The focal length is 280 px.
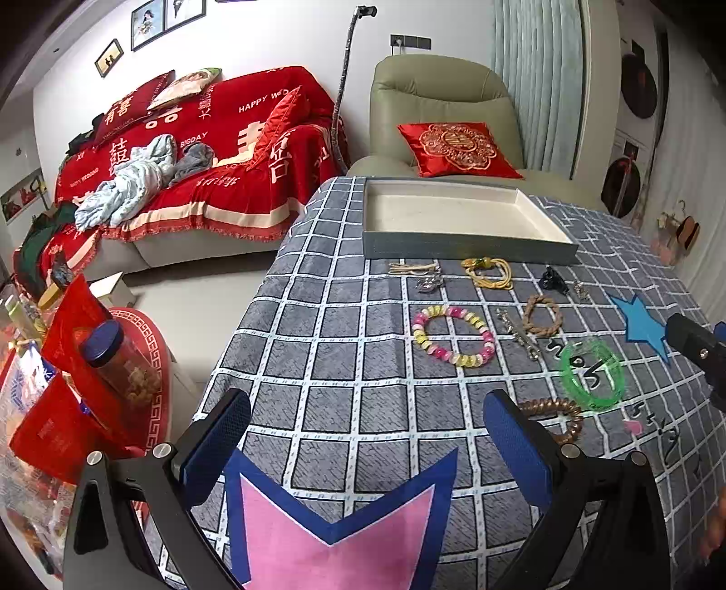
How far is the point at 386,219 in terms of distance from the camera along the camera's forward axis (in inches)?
15.00

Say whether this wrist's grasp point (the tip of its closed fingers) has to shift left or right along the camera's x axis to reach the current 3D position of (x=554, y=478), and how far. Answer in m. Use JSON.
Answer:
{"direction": "right", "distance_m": 0.052}

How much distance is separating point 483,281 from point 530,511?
22.2 centimetres

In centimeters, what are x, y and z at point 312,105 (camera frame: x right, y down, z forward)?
(-28.6, -110.3, 118.4)

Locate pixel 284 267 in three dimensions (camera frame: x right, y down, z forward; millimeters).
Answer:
(-91, -48, 301)

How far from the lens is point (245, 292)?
1136 millimetres

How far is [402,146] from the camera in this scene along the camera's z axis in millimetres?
1068

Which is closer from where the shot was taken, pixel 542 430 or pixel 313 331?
pixel 542 430

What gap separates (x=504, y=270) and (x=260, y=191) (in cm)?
89.3

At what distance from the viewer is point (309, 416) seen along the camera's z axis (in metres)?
0.182

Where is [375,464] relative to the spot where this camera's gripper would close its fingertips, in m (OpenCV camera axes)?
(0.006, 0.060, 0.024)

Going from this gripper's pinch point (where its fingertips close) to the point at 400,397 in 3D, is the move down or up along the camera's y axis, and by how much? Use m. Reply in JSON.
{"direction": "down", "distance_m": 0.025}

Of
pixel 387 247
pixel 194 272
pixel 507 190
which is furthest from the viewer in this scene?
pixel 194 272

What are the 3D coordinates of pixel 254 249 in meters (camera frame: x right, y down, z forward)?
(-0.465, -0.256, 1.080)

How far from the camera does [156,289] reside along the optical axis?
1.185 metres

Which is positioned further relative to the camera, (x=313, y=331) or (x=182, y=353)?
(x=182, y=353)

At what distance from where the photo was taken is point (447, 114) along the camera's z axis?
1.035m

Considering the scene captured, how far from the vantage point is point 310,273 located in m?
0.297

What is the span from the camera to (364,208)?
350 mm

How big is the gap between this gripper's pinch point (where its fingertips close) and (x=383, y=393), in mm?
68

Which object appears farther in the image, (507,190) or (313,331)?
(507,190)

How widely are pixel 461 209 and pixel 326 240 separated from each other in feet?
0.748

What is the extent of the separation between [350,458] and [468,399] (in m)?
0.092

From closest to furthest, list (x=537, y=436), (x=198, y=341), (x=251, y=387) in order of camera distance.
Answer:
(x=537, y=436), (x=251, y=387), (x=198, y=341)

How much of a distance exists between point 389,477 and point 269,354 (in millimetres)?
135

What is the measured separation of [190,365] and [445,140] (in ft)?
4.225

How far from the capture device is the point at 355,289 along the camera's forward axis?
0.280 metres
